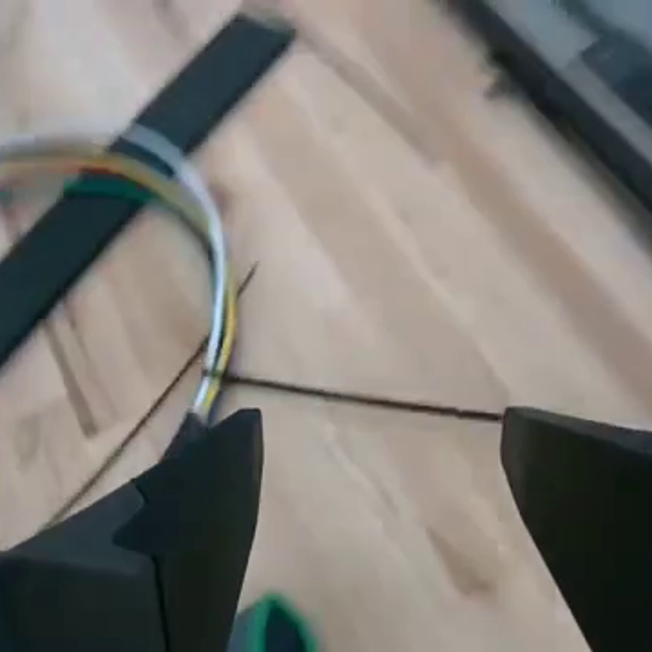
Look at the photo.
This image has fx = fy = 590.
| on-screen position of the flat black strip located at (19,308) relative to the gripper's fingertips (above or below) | above |
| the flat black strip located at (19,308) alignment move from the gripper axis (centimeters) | 20.5 to the left; 6.1 down |
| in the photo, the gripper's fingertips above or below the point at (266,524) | above |
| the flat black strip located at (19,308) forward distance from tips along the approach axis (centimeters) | 25.1 |
